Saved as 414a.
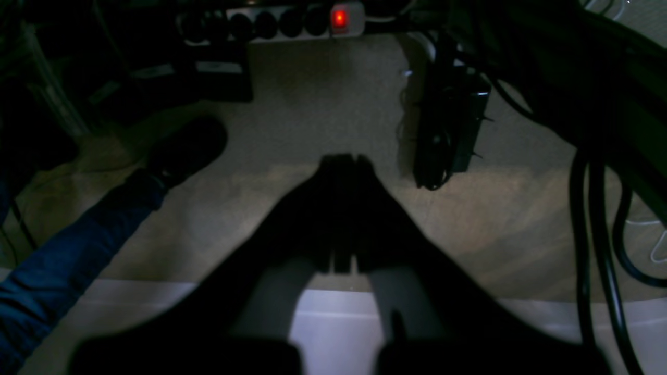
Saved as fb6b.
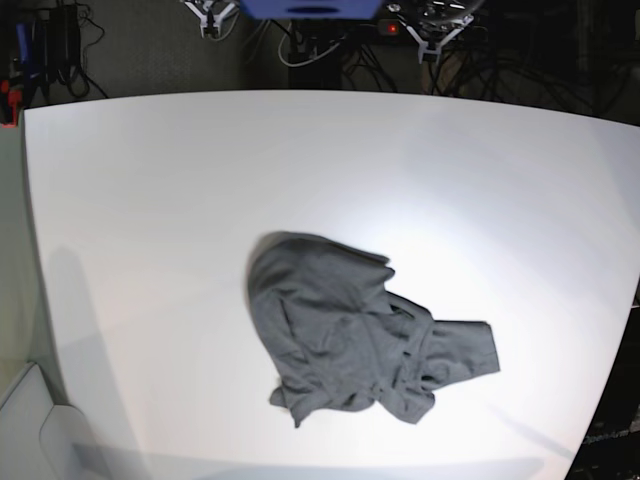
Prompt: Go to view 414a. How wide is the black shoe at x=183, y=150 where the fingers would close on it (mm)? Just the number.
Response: 102

